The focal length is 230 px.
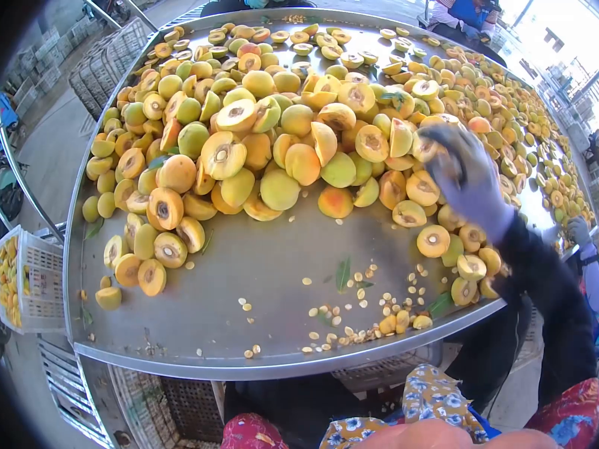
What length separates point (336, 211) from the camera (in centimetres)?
37.7

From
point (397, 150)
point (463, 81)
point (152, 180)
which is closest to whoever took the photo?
point (397, 150)

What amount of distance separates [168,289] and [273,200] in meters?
0.238

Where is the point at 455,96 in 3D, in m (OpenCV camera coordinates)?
(0.420, -0.357, 0.447)

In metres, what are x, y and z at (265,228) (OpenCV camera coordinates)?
(-0.059, 0.007, 0.392)

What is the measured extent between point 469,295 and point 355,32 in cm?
93.7

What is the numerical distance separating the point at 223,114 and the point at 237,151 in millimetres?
69

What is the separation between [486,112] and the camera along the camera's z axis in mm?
475

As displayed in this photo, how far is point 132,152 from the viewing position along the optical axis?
0.357 m

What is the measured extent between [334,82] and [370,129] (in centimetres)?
13.0

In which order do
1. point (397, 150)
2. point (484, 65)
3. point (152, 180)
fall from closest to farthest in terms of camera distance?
point (397, 150), point (152, 180), point (484, 65)

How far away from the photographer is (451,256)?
14.62 inches

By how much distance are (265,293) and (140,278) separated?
0.221m

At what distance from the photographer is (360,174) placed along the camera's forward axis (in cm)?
36.1

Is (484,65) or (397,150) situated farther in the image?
(484,65)

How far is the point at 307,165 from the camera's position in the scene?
326 mm

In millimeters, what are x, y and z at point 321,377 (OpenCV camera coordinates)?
(37, 316, 394)

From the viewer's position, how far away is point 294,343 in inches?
12.79

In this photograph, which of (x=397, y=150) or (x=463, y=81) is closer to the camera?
(x=397, y=150)

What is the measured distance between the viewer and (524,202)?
0.469 m

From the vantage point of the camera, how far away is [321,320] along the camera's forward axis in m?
0.338

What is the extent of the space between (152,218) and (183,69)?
1.200 feet
